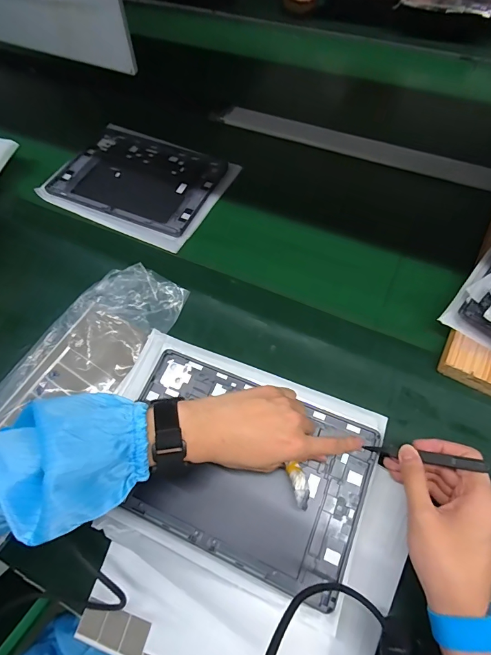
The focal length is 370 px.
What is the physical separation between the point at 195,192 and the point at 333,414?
398 mm

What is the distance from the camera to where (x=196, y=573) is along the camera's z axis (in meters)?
0.354

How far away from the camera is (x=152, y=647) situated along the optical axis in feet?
1.073

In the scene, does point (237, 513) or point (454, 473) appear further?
point (237, 513)

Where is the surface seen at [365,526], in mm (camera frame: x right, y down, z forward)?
(116, 191, 352)

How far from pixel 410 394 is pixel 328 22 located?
0.845 m

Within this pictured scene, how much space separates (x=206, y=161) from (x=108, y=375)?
0.396 m

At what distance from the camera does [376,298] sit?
48.6 cm

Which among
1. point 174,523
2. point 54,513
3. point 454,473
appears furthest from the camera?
point 174,523

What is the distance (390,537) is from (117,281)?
42.6 centimetres

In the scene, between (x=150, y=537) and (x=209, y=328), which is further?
(x=209, y=328)

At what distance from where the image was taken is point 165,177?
599mm

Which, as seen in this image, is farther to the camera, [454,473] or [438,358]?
[438,358]

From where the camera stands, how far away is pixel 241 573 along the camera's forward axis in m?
0.349

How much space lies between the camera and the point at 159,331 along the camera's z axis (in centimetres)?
44.8

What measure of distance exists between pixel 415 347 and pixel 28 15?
797mm

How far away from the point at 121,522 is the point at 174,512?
0.051 m

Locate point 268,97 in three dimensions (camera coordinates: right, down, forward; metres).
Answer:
(0.069, -0.688, 1.099)

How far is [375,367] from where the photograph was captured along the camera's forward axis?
43.1 centimetres

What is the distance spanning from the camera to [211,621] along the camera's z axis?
335 mm

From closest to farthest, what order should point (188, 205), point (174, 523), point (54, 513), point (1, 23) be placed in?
point (54, 513)
point (174, 523)
point (188, 205)
point (1, 23)

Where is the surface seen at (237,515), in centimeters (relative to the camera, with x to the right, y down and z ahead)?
(-0.8, 19.0, 37.1)

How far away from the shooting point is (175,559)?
1.176ft
